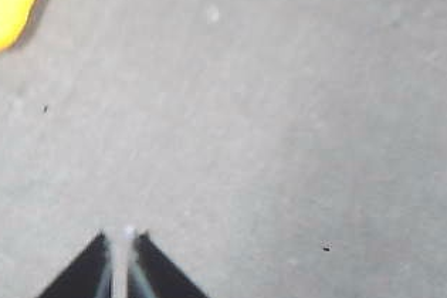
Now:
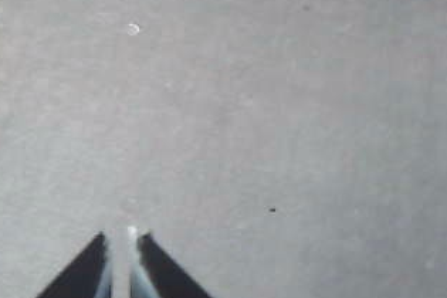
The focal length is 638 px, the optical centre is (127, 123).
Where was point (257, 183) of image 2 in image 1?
[314, 218]
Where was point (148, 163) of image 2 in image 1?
[208, 175]
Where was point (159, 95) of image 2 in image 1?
[230, 99]
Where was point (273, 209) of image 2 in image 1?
[325, 249]
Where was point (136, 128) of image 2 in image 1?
[202, 132]
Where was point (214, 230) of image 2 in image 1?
[264, 261]
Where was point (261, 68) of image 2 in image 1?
[338, 88]
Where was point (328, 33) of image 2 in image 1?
[413, 60]
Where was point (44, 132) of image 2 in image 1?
[107, 119]
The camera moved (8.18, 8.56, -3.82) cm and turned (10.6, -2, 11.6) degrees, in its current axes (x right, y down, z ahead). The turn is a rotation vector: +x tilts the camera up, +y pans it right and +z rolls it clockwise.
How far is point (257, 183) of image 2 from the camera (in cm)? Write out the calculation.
Same point in image 1: (314, 218)
Lens distortion: small
Without the rotation = (314, 218) rotated by (-10.6, 2, -11.6) degrees = (375, 300)
Shift in x = 375 - 257 = 118 px
Pixels from centre = 375 - 127 = 248 px
Depth = (focal length * move right - pixels from centre * move ahead) / shift = (638 * 8.18 - 248 * (-3.82)) / 118 = (5218.84 - (-947.36)) / 118 = 6166.2 / 118 = 52.3 cm
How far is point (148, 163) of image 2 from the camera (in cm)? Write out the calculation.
Same point in image 1: (208, 175)
Lens distortion: small
Without the rotation = (208, 175) rotated by (-10.6, 2, -11.6) degrees = (255, 276)
Shift in y = 276 - 163 = 113 px
Pixels from centre = 276 - 123 = 153 px
Depth = (focal length * move down - pixels from centre * move ahead) / shift = (638 * 8.56 - 153 * (-3.82)) / 113 = (5461.28 - (-584.46)) / 113 = 6045.74 / 113 = 53.5 cm
